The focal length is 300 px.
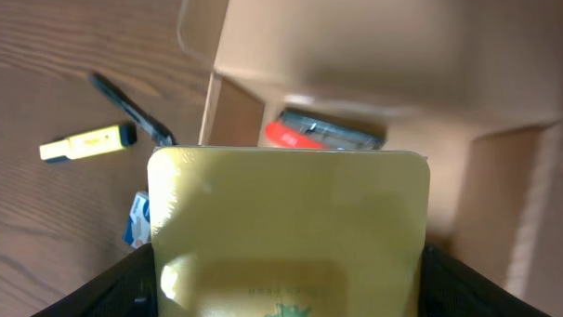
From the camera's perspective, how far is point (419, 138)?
253 millimetres

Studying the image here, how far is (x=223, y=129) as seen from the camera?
21.7 cm

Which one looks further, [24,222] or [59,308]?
[24,222]

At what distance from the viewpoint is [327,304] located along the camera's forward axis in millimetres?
86

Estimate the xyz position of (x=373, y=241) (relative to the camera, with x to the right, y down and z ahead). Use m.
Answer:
(0.026, 0.023, 0.084)

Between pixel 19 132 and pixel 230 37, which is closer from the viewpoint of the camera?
pixel 230 37

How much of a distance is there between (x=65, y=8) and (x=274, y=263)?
0.417 meters

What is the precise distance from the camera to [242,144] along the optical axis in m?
0.259

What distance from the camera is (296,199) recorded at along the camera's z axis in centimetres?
8.4

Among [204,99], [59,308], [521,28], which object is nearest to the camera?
[59,308]

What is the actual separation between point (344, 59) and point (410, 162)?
10.9cm

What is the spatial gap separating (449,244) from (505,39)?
16.2cm

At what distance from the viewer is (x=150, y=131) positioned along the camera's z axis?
31.3 cm

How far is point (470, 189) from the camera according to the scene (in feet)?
0.773

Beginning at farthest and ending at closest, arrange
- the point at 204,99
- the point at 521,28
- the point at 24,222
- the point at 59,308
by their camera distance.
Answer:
the point at 24,222, the point at 204,99, the point at 521,28, the point at 59,308

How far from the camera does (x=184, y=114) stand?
310 mm

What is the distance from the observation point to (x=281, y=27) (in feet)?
0.602

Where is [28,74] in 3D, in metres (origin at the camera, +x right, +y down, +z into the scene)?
(-0.307, -0.101, 0.362)

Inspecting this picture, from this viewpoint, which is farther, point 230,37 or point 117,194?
point 117,194

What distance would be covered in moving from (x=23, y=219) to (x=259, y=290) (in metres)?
0.416

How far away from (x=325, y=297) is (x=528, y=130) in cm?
15.9

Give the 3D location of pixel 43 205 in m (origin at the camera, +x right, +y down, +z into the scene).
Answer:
(-0.284, 0.056, 0.357)
